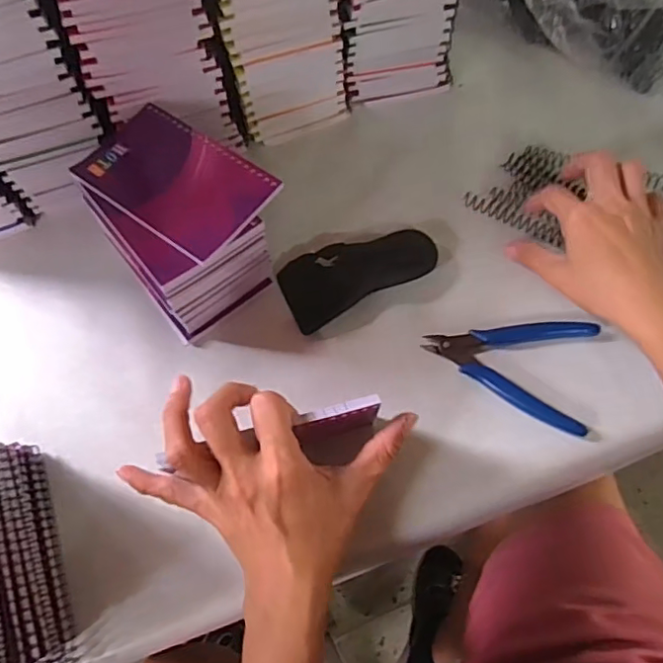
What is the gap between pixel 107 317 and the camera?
1.483 ft

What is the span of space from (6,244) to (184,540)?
0.29 metres

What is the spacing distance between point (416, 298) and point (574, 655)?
1.000ft

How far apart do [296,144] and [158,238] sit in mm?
192

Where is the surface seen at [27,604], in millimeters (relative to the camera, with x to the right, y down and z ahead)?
(-168, 151, 318)

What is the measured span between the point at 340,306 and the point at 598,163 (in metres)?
0.21

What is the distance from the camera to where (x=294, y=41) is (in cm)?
43.7

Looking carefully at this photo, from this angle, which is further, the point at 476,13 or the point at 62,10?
the point at 476,13

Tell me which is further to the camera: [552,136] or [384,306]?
[552,136]

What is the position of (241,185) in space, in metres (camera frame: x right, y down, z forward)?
(-0.061, -0.099, 0.389)

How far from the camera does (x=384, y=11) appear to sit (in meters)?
0.45

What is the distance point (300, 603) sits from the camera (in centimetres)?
31.5

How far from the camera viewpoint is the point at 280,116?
495 millimetres

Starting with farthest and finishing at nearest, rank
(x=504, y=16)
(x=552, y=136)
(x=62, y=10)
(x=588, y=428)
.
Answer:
(x=504, y=16) > (x=552, y=136) > (x=588, y=428) > (x=62, y=10)

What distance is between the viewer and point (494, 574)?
548 millimetres

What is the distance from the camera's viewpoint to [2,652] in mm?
286

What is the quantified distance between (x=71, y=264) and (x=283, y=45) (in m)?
0.24

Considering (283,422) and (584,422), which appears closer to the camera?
(283,422)

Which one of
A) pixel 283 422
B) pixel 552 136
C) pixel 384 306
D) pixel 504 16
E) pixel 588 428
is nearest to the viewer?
pixel 283 422

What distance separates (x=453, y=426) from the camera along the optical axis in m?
0.40

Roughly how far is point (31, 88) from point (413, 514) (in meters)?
0.39

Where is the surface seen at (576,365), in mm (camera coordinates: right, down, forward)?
(180, 25, 421)

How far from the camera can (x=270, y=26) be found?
0.42 m
